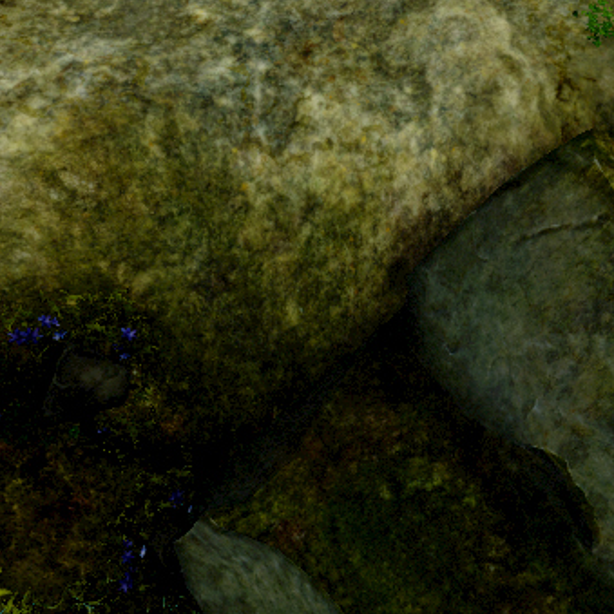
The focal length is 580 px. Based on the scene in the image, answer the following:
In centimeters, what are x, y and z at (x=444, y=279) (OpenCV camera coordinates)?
(120, -21, 494)

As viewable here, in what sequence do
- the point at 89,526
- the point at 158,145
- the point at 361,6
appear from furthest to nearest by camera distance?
the point at 361,6, the point at 158,145, the point at 89,526

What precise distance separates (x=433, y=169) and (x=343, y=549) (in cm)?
337

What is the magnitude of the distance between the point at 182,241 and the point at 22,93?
1854 millimetres

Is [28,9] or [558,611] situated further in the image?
[28,9]

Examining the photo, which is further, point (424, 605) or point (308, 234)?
point (308, 234)

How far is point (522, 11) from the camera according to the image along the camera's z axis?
18.6 feet

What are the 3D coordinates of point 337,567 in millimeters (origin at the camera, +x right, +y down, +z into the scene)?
(226, 1851, 3910)

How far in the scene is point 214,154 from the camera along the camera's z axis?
5.32 meters

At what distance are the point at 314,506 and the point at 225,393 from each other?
4.63 feet

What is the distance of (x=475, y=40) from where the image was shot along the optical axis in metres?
5.49

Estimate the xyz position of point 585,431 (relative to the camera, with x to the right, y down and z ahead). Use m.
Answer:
(1.93, 0.87, 3.79)

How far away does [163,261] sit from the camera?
506 centimetres

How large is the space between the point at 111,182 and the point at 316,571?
11.6 ft

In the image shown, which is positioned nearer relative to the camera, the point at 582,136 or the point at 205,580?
the point at 582,136

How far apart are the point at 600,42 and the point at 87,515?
6.13m

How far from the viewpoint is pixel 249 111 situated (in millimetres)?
5452

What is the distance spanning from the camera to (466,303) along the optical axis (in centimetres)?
469

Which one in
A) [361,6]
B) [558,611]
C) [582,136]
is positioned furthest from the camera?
[361,6]

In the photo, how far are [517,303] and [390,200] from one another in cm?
162

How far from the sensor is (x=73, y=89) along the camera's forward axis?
543 centimetres

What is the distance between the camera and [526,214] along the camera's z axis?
4.27m

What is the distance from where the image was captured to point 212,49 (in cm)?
573
